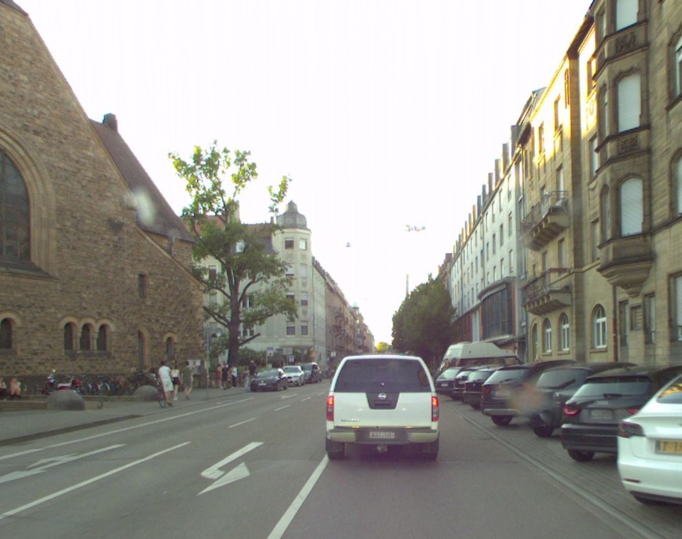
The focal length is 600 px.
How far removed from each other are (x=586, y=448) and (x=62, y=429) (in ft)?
43.7

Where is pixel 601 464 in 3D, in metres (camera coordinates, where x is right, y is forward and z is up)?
(3.85, 8.29, -2.83)

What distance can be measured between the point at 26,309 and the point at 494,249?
121 feet

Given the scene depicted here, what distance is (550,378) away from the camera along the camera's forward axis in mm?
11681

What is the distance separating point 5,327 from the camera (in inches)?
1149

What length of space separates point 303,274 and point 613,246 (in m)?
57.8

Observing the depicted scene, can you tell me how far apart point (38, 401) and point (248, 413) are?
11.5 m

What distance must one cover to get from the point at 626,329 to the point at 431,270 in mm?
55393

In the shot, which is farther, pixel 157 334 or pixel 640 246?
pixel 157 334

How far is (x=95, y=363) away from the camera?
3242 cm

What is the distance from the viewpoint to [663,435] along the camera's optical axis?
520 centimetres

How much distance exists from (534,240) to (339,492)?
28.7 m

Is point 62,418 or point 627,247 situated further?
point 627,247

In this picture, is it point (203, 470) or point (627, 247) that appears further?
point (627, 247)

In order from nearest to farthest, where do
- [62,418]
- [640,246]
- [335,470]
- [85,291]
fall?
[335,470] → [62,418] → [640,246] → [85,291]

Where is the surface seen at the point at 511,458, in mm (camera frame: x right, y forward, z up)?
(2909, 9652, -3154)

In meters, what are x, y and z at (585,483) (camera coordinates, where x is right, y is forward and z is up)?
(3.12, 7.12, -2.67)

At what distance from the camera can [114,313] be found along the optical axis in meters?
34.0

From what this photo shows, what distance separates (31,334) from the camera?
29563 mm

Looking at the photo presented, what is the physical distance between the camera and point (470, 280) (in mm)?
68204

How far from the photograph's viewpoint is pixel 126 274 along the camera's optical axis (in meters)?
35.0

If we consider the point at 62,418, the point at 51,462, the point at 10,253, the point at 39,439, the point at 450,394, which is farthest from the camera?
the point at 10,253

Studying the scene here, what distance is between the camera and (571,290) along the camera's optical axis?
27816mm
